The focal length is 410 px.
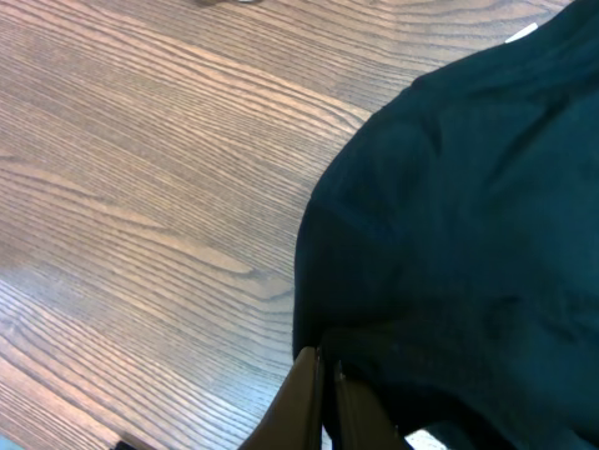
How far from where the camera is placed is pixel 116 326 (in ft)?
1.292

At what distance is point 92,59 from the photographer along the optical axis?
1.306 feet

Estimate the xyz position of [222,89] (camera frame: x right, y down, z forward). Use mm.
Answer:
(-67, -120, 366)

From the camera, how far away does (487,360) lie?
30.5 centimetres

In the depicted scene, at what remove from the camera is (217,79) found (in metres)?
0.367

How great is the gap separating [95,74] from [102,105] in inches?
1.22

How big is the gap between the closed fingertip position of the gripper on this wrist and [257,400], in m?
0.295

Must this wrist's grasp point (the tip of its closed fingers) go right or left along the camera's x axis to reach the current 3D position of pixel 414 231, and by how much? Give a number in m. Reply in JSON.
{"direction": "right", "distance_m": 0.088}

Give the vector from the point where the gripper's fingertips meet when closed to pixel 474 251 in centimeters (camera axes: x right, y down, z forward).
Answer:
(13.5, -1.2, 22.1)

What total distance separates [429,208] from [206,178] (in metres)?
0.196

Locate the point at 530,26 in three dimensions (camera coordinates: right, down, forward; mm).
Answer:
(182, -156, 303)

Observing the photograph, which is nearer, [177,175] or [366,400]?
[366,400]

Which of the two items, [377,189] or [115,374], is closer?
[377,189]

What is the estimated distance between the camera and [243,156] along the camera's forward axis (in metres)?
0.362

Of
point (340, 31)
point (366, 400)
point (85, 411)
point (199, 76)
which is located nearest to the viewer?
point (366, 400)

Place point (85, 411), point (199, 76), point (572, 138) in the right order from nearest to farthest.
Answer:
1. point (572, 138)
2. point (199, 76)
3. point (85, 411)

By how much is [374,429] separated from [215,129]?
1.119ft

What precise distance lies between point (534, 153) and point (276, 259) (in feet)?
0.745

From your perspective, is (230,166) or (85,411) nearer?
(230,166)

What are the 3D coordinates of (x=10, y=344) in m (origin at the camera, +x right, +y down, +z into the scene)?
(-0.286, 0.119, 0.423)

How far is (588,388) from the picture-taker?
11.55 inches

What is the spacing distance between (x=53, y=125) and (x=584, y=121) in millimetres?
472

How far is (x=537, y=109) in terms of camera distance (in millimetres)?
301

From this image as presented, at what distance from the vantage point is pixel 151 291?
384 millimetres

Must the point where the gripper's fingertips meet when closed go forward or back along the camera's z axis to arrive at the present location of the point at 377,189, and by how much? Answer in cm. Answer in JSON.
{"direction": "forward", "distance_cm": 23.5}

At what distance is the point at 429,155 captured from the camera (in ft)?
1.051

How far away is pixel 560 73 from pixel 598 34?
37mm
